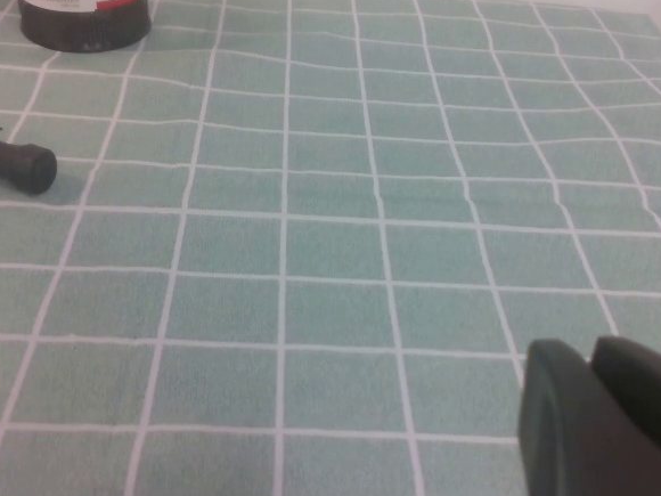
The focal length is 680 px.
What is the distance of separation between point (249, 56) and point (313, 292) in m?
0.253

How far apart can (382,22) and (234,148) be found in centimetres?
24.3

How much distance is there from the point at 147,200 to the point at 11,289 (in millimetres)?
84

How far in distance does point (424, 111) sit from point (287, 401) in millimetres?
267

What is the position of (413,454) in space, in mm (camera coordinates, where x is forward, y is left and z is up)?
(255, -31, -77)

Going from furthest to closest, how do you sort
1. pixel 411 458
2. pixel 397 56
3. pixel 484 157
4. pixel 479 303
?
1. pixel 397 56
2. pixel 484 157
3. pixel 479 303
4. pixel 411 458

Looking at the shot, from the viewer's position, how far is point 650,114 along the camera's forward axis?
50.1cm

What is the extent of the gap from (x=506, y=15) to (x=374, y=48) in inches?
6.15

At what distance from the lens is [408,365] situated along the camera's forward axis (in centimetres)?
28.7

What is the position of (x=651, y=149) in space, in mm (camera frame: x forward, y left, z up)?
(460, -211, 64)

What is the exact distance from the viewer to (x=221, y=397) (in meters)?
0.263

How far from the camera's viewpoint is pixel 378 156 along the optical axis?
41.4 cm

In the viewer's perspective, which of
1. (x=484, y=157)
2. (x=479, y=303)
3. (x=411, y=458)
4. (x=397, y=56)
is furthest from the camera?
(x=397, y=56)

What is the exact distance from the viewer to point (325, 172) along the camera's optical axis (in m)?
0.393

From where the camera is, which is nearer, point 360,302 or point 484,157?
point 360,302

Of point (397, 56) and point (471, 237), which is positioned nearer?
point (471, 237)

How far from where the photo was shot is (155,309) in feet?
0.961

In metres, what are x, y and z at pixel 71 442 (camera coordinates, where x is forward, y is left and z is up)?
(0.240, 0.091, -0.069)

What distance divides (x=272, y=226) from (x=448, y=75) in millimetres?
236

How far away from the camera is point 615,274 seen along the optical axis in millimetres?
353

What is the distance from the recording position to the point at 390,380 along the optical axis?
0.280m

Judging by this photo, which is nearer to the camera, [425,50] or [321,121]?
[321,121]

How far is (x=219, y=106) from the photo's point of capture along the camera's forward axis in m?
0.439
